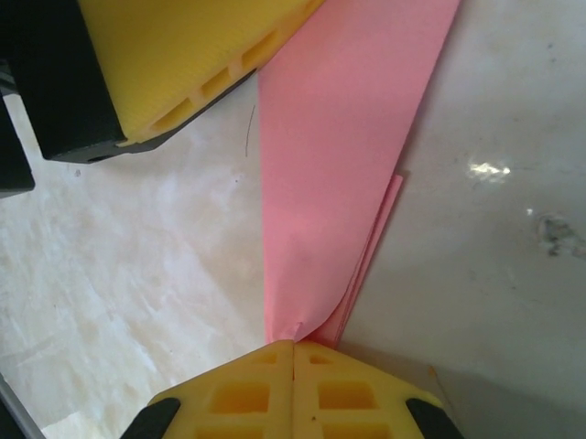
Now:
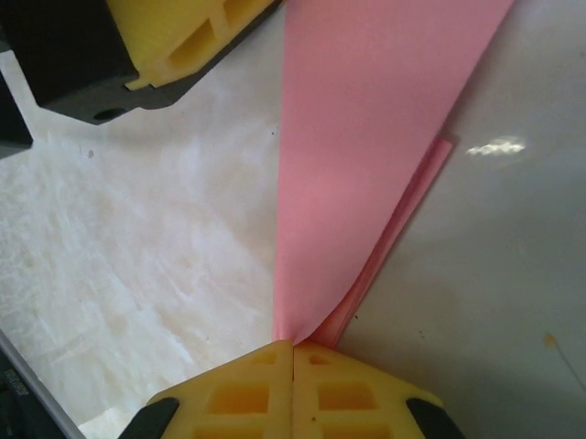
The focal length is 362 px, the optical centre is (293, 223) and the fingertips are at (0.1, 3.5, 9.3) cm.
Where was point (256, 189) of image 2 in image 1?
[221, 226]
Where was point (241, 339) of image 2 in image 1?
[200, 353]
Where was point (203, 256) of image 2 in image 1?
[172, 277]
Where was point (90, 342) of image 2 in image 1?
[60, 346]
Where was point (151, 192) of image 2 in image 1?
[130, 215]
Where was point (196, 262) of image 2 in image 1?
[165, 282]
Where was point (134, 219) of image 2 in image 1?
[113, 238]
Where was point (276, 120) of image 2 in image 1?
[241, 170]
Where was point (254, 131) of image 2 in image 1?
[222, 176]
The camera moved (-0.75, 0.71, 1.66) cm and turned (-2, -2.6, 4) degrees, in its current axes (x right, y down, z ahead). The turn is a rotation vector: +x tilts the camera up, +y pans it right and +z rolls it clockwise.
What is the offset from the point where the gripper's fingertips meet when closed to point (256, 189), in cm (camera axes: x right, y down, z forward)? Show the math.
Same point in image 1: (221, 226)
Lens distortion: small
Corrected for the turn = (221, 226) rotated by (2, 2.6, -4) degrees = (238, 218)
Disparity in y = 218 - 189 = 29 px
Pixels from centre = 218 - 223 = -5 px
Depth = (focal length · move down - pixels from centre · move ahead) / disparity = (362 · 0.71 - (-5) · 1.66) / 29 = (257.02 - (-8.3)) / 29 = 265.32 / 29 = 9.1 cm
Right of the camera = (x - centre x) · depth / focal length = (256 - 293) · 9.1 / 362 = -0.9 cm
Down from the camera = (y - centre y) · depth / focal length = (189 - 223) · 9.1 / 362 = -0.9 cm
From the fingertips = (right, down, depth) - fingertips = (-0.9, -0.9, 9.1) - (0.1, 3.5, 9.3) = (-1.0, -4.4, -0.2) cm
Between the fingers? no
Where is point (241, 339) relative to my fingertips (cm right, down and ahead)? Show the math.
Same point in image 1: (200, 353)
Lens distortion: small
Corrected for the turn = (200, 353) rotated by (2, 2.6, -4) degrees = (227, 343)
Disparity in x = 227 - 241 = -14 px
Pixels from centre = 227 - 293 = -66 px
Depth = (focal length · move right - pixels from centre · move ahead) / disparity = (362 · (-0.75) - (-66) · 1.66) / (-14) = (-271.5 - (-109.56)) / (-14) = -161.94 / (-14) = 11.6 cm
Right of the camera = (x - centre x) · depth / focal length = (241 - 293) · 11.6 / 362 = -1.7 cm
Down from the camera = (y - centre y) · depth / focal length = (339 - 223) · 11.6 / 362 = 3.7 cm
From the fingertips = (right, down, depth) - fingertips = (-1.7, 3.7, 11.6) - (0.1, 3.5, 9.3) = (-1.8, 0.2, 2.3) cm
Between the fingers? no
